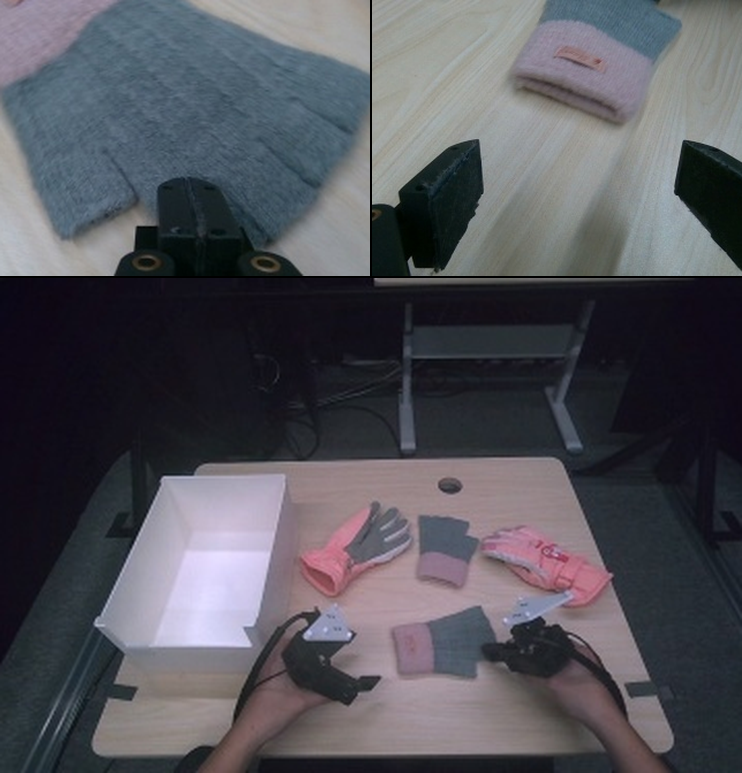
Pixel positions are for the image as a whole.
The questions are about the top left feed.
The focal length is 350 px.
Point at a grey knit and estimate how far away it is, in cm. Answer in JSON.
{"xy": [187, 108], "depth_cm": 12.1}
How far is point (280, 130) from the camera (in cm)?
10.8
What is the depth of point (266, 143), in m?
0.107
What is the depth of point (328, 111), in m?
0.109
